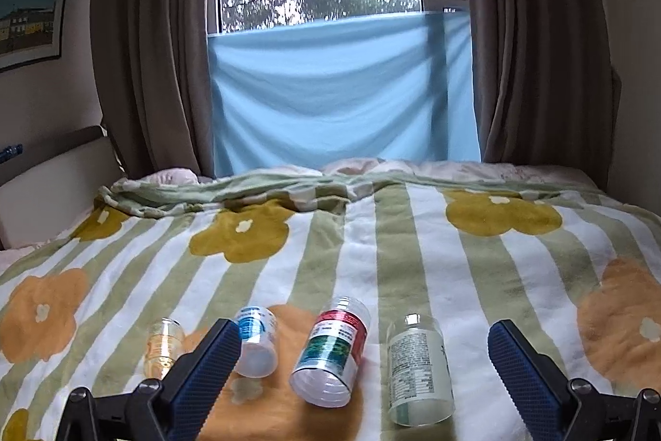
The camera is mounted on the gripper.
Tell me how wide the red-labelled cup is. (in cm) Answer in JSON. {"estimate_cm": 5.9}
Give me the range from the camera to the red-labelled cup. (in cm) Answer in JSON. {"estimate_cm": 26.5}
